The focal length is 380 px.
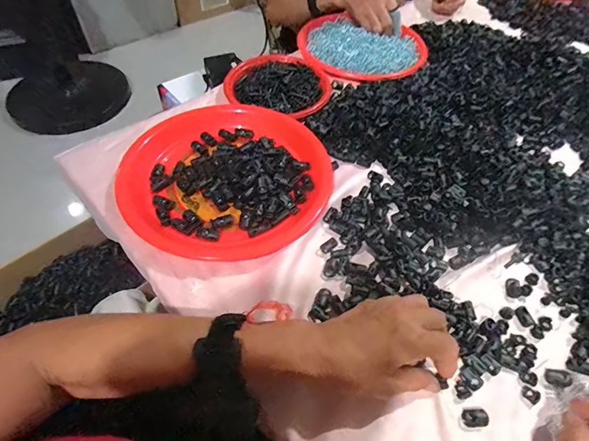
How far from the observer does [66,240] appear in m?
0.812

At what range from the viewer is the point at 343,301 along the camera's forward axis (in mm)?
396

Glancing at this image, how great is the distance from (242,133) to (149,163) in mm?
133

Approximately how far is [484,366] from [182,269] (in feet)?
1.023

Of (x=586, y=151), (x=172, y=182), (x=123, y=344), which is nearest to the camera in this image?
(x=123, y=344)

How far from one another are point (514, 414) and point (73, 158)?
1.904 feet

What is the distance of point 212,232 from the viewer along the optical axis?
441 millimetres

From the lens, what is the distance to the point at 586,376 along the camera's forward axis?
357 millimetres

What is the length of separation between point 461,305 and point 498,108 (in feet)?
1.114

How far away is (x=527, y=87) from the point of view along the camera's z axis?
58.2 centimetres

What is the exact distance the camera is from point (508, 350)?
0.371 m

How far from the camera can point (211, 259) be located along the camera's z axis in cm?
41.7

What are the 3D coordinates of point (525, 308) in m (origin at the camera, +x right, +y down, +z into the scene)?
(0.239, 0.091, 0.396)

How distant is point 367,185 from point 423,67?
0.274 metres

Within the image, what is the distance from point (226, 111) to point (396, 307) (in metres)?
0.371

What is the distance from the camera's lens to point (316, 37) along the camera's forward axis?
67.8 centimetres

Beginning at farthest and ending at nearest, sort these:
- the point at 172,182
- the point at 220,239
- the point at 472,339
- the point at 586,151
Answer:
the point at 586,151, the point at 172,182, the point at 220,239, the point at 472,339

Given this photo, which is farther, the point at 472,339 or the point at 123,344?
the point at 472,339

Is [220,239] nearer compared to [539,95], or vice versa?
[220,239]

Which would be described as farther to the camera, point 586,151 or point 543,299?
point 586,151

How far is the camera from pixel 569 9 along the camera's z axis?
789 millimetres

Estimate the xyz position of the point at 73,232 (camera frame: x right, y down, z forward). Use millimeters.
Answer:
(-470, 26, 813)

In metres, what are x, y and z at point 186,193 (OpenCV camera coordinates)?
(-0.134, -0.034, 0.473)
